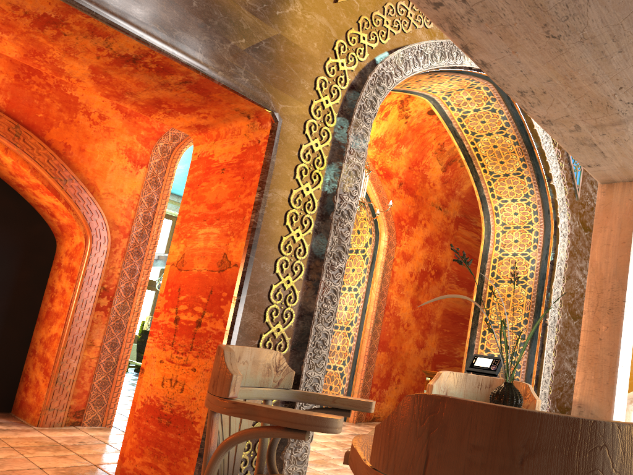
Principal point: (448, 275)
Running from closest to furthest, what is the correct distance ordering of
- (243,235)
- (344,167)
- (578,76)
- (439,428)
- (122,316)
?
(439,428)
(578,76)
(243,235)
(344,167)
(122,316)

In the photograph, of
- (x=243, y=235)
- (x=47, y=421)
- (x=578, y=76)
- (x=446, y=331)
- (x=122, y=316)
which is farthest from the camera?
(x=446, y=331)

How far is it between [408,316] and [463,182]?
2916 millimetres

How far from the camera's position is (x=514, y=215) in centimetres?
741

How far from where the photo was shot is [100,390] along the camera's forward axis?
566cm

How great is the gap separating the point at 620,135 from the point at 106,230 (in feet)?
17.8

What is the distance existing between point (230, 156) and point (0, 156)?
2.93 m

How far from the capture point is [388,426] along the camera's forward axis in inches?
40.5

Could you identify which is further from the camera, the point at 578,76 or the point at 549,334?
the point at 549,334

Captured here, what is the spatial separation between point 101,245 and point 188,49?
134 inches

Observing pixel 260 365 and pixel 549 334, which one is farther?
pixel 549 334

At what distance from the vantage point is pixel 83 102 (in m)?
5.47

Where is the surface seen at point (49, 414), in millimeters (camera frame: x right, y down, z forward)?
(-3938, 1400, 5290)

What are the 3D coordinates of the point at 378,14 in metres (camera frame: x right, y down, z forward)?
(-0.58, -2.15, 4.35)

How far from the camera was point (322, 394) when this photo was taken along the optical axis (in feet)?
7.70

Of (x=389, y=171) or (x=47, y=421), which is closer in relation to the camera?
(x=47, y=421)

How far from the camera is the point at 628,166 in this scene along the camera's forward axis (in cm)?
303

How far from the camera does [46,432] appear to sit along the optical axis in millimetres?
5071

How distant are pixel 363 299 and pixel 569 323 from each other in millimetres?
3496

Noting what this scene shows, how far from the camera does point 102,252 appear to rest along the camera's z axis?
5629 mm

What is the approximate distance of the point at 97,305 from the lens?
5633 mm

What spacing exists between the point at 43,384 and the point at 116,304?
39.6 inches

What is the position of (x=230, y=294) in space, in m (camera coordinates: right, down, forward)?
(-1.42, 0.13, 3.50)
